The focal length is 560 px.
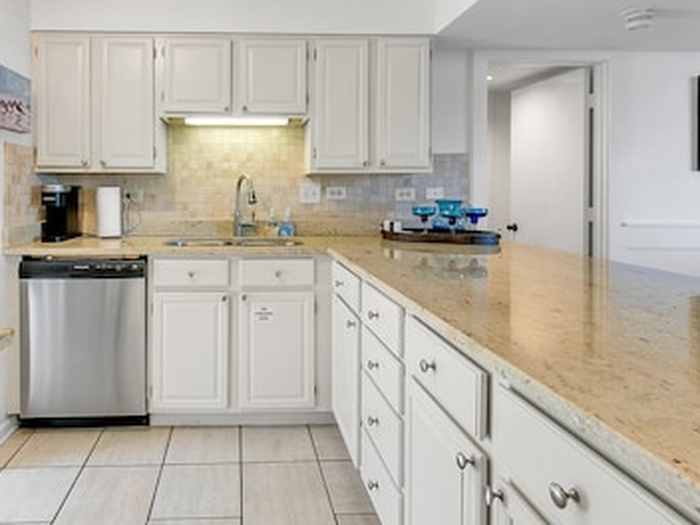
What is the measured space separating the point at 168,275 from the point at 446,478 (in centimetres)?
191

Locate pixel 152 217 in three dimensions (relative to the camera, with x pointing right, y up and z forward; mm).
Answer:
(-1279, 288, 3427)

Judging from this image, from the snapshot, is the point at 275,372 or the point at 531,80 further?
the point at 531,80

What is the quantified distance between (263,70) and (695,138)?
3.02m

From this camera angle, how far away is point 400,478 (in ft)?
5.82

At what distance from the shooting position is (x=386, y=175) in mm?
3712

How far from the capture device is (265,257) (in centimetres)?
295

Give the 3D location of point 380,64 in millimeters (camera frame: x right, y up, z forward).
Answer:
(168, 1191, 3336)

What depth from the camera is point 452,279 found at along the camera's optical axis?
186 cm

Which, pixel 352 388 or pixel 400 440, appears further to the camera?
pixel 352 388

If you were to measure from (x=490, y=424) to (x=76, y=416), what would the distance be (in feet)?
7.84

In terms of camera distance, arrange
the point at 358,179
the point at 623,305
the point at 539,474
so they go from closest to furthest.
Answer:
the point at 539,474, the point at 623,305, the point at 358,179

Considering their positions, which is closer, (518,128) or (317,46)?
(317,46)

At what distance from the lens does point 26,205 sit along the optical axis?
2.87 metres

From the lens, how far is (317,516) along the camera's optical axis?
2253 mm

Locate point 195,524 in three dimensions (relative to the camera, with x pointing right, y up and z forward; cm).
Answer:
(-59, -97, 212)

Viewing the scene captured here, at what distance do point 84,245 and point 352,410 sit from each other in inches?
65.8

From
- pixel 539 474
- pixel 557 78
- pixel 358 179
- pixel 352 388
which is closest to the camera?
pixel 539 474

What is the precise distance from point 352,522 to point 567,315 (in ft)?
4.31

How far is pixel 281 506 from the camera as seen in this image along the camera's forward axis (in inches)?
90.4

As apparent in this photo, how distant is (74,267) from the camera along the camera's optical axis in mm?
2702

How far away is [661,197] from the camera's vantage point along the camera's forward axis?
424 centimetres

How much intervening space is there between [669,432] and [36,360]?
2.79 meters
